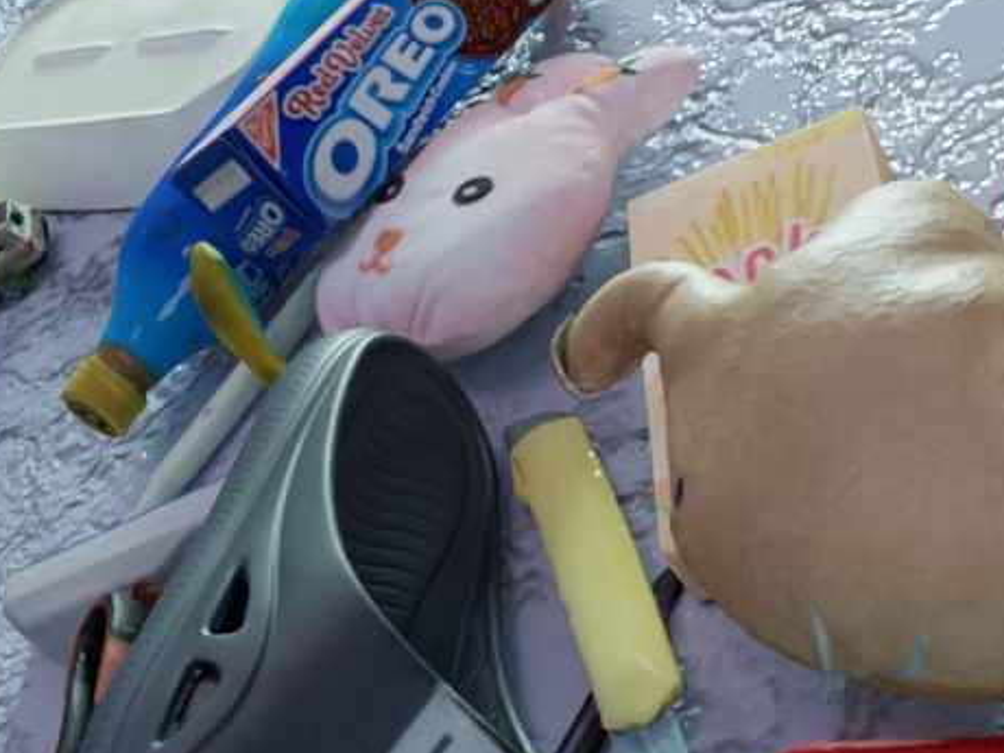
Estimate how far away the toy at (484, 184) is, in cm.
71.7
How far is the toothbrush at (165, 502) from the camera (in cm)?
75.8
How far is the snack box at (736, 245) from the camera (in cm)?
60.6
